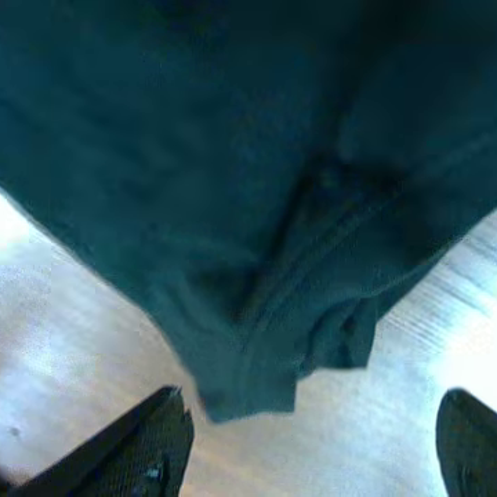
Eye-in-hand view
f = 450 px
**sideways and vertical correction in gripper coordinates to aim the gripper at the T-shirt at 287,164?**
Left 0.009 m, up 0.032 m.

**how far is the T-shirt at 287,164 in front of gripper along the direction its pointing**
0.081 m.

